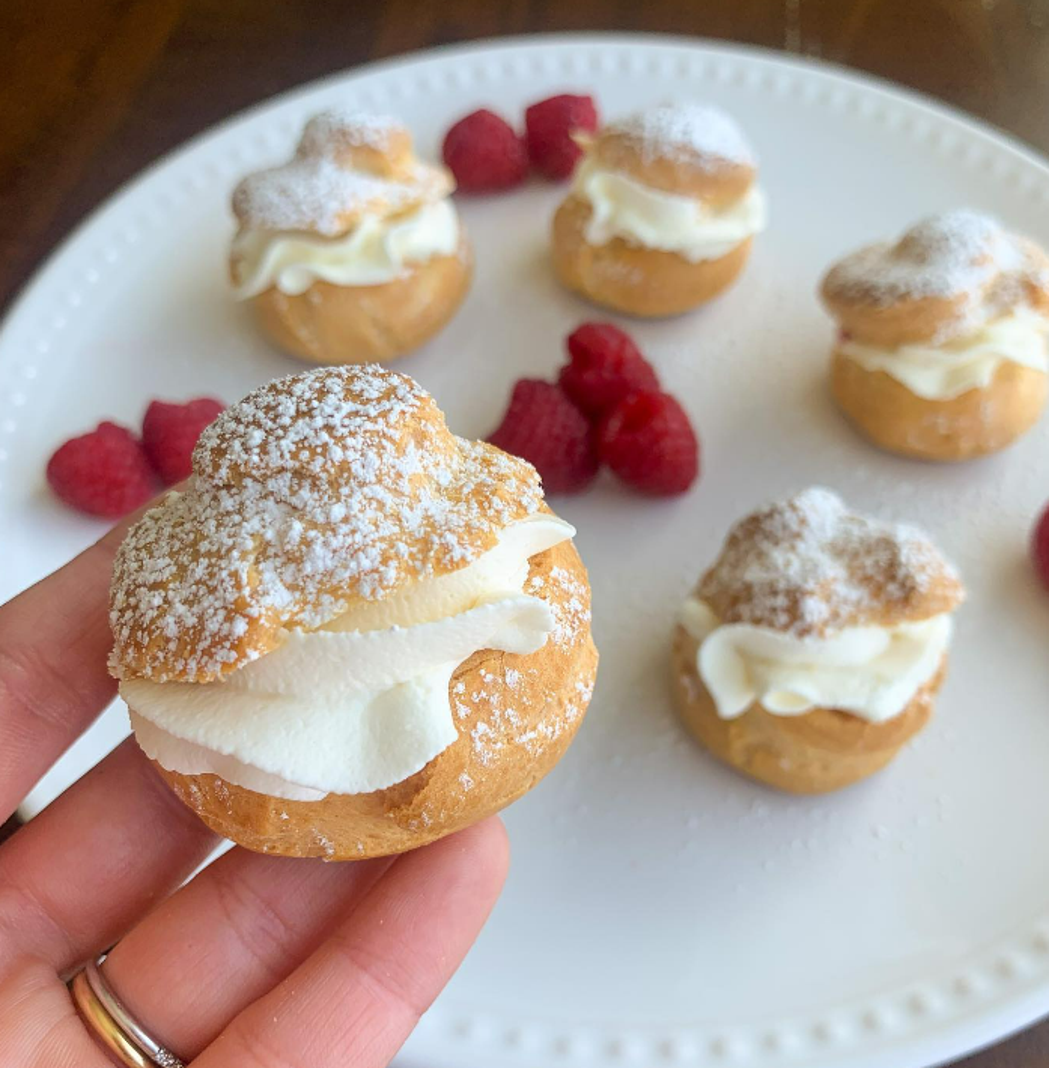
[request] which one is more distant the raspberry at (548, 436) or the whipped cream filling at (351, 683)
a: the whipped cream filling b: the raspberry
[reply] b
[request] Need the pastry top lid at (306, 519)'s length.
a: 0.048m b: 0.007m c: 0.014m d: 0.026m
[reply] a
[request] the cream puff at (349, 623), width
a: 0.097m b: 0.031m c: 0.055m
[reply] c
[request] How long is it, the raspberry at (548, 436)?
[reply] 0.022m
[request] Can you estimate how long the whipped cream filling at (351, 683) is?
a: 0.026m b: 0.054m
[reply] b
